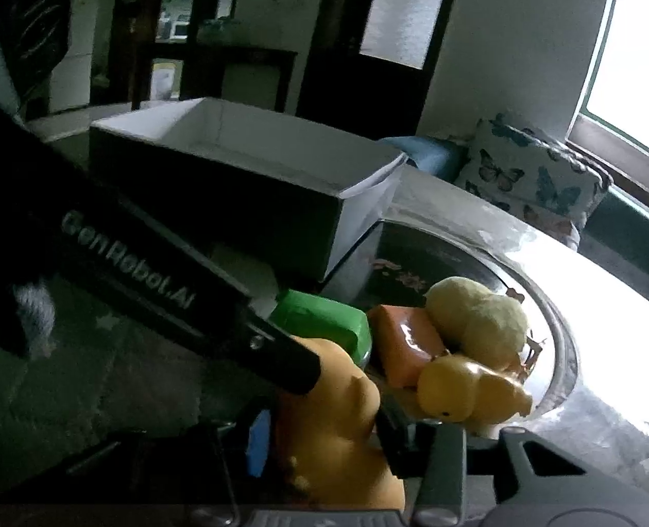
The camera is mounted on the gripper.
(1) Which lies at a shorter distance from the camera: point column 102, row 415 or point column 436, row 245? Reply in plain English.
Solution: Of point column 102, row 415 and point column 436, row 245, the camera is closer to point column 102, row 415.
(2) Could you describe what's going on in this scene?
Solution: A gripper is reaching over a table where several soft-looking rounded objects and colourful blocks are gathered on and around a round, metal-rimmed dish. An open box sits behind them, and a cushion with a butterfly pattern rests near a bright window. Dark wooden doors and furniture are visible in the background.
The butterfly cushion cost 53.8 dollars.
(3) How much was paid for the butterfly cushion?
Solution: The butterfly cushion cost 53.8 dollars.
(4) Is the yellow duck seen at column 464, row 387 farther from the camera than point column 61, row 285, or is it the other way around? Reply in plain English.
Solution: As for the yellow duck seen at column 464, row 387 and point column 61, row 285, the farther away is point column 61, row 285.
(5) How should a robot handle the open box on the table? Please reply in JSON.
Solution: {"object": "open box", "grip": "pinch one side wall gently", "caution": "avoid squeezing hard enough to bend the wall", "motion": "lift slowly and keep it level"}
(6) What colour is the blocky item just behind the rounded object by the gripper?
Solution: It is green.
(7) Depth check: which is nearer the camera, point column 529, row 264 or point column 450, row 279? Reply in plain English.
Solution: In this photo, of point column 529, row 264 and point column 450, row 279, the one closer to the camera is point column 450, row 279.
